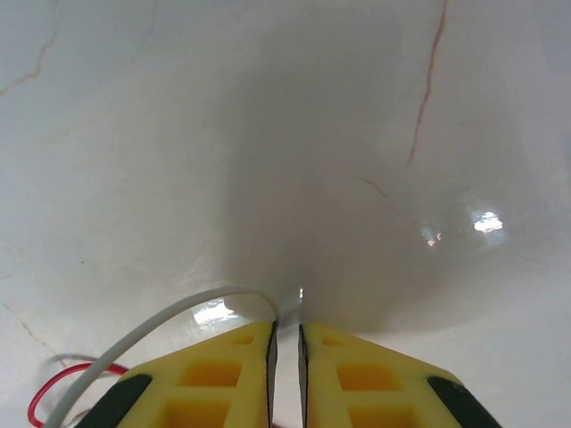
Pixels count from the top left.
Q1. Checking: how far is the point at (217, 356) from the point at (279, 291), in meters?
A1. Approx. 0.027 meters.

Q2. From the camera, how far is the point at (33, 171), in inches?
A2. Approx. 3.4 inches.

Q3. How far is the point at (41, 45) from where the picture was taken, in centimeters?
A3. Approx. 7.6 centimeters.

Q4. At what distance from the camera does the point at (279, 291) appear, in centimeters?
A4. Approx. 9.3 centimeters.

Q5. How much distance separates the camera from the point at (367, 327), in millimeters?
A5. Approx. 95 millimeters.

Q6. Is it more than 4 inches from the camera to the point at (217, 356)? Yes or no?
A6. No.

